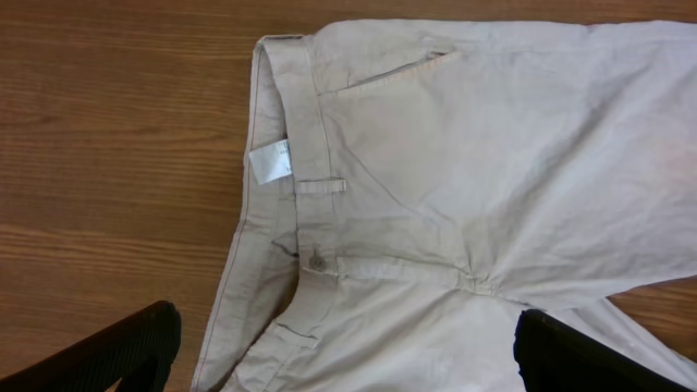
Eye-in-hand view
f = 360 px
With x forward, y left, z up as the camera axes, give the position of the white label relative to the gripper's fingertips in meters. (0.289, 0.086, 0.076)
